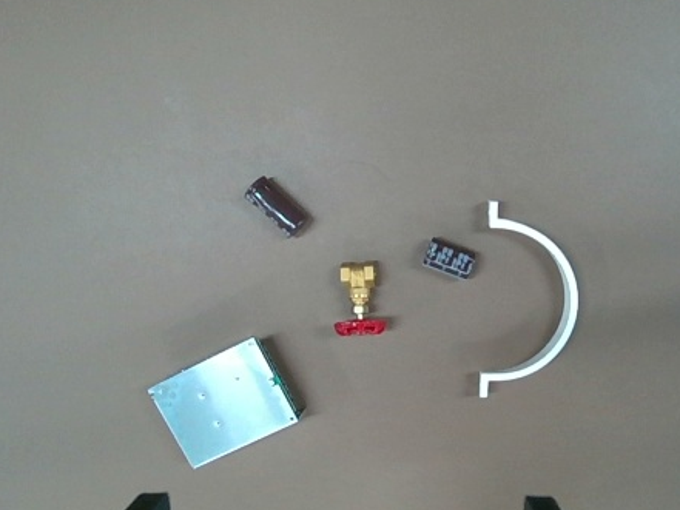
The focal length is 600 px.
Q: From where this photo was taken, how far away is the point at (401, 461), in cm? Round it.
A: 63 centimeters
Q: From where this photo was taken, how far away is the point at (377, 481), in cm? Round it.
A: 64 centimeters
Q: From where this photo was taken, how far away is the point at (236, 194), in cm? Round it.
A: 63 centimeters
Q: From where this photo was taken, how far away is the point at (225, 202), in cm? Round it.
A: 64 centimeters
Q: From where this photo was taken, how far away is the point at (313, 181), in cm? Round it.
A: 62 centimeters
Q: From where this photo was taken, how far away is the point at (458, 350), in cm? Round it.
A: 61 centimeters
